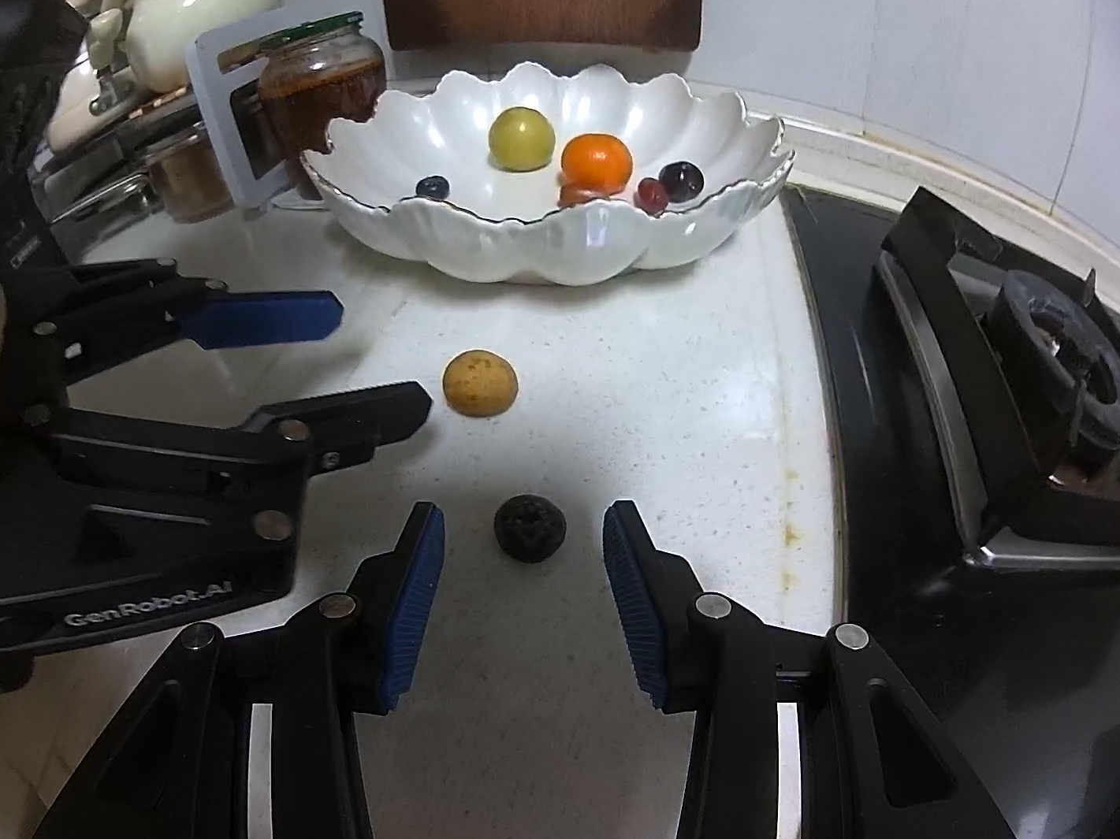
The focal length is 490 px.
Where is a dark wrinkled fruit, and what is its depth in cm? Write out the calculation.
Pixel: (530, 527)
Edge pixels: (503, 503), (554, 553)
Apparent size = sqrt((554 - 503)^2 + (553 - 503)^2) = 71 px
True size ≈ 2.2 cm
Distance = focal length * true size / apparent size = 490 * 2.2 / 71 = 15.2 cm
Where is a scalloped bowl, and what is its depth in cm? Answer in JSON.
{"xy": [556, 251], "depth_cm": 18.2}
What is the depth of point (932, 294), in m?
0.168
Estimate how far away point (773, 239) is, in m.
0.267
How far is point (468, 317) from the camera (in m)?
0.232
